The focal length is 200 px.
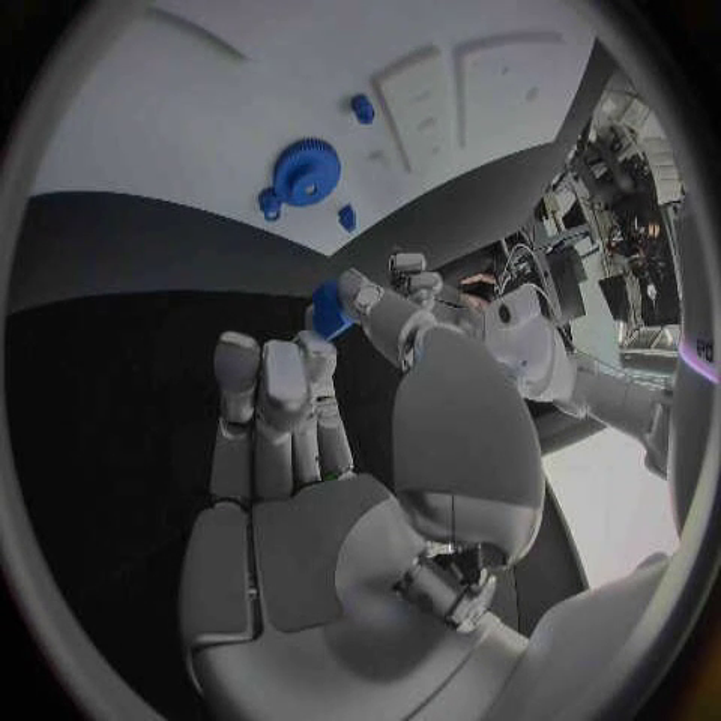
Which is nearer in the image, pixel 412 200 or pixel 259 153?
pixel 259 153

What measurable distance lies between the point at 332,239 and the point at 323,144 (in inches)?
6.14

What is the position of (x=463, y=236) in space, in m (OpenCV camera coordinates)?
(0.282, -0.255, 0.446)

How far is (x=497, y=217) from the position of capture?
1.204ft

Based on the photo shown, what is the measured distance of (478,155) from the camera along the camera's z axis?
0.573ft

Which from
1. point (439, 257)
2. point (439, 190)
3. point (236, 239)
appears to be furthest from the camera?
point (439, 257)

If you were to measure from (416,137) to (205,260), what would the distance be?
26.0cm

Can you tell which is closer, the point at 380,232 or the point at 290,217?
the point at 290,217

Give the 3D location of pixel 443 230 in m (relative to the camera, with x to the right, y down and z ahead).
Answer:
(0.196, -0.227, 0.387)

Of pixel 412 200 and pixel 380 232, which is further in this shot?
pixel 380 232

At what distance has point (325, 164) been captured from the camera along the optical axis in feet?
0.457

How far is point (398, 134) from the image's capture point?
0.450 ft

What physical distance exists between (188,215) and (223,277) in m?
0.129

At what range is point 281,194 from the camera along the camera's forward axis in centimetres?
15.1

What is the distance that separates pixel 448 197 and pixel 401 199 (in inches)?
3.84

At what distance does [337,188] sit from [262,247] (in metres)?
0.117

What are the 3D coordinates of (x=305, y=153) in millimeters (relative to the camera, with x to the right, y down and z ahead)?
(-38, -128, 124)

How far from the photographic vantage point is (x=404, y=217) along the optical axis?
298 mm

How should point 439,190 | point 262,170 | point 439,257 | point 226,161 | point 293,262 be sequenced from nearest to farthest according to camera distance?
point 226,161
point 262,170
point 439,190
point 293,262
point 439,257

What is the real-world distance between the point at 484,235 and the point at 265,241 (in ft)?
1.846

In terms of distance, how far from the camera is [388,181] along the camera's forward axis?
0.200m

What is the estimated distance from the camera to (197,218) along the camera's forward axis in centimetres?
14.0

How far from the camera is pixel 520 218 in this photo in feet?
1.293
